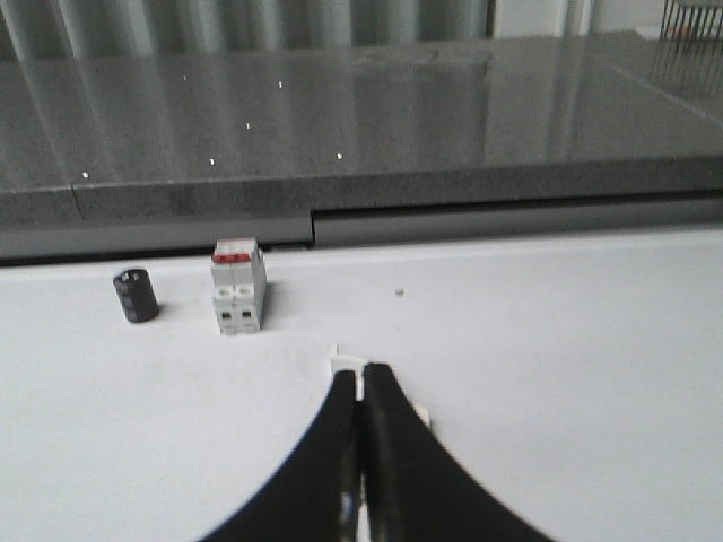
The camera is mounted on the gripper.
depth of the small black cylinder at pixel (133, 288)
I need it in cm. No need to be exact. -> Depth: 49 centimetres.
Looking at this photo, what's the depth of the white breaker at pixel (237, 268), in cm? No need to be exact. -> 47 centimetres, roughly.
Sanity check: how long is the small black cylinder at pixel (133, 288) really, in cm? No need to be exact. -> Looks like 5 centimetres.
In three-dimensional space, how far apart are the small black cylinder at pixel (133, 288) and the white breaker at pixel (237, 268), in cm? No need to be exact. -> It's about 10 centimetres.
